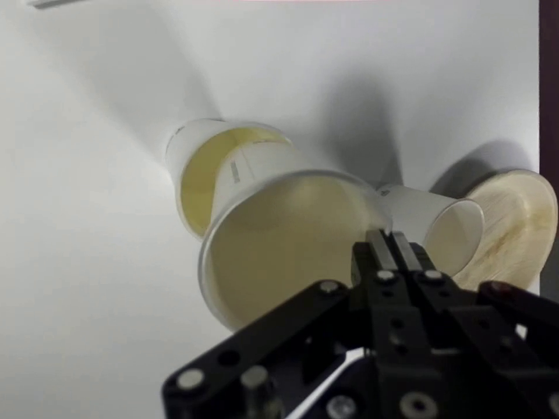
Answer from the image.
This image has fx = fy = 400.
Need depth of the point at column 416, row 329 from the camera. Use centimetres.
9.1 centimetres.
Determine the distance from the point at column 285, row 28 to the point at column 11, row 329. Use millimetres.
287 millimetres.
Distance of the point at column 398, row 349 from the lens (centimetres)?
8.6 centimetres.
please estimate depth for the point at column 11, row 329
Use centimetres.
28.7 centimetres.
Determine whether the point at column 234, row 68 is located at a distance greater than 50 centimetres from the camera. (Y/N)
N.
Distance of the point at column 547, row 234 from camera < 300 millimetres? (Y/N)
N.
